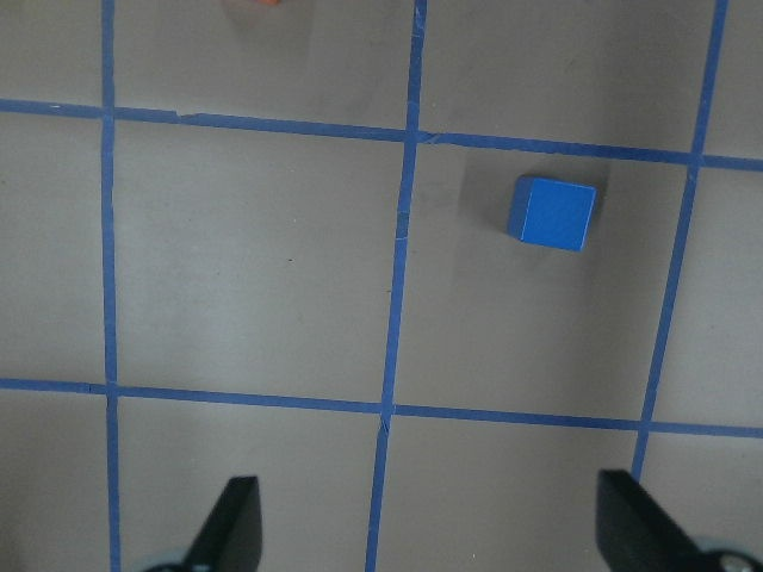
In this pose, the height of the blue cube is 51 millimetres.
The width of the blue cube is 61 millimetres.
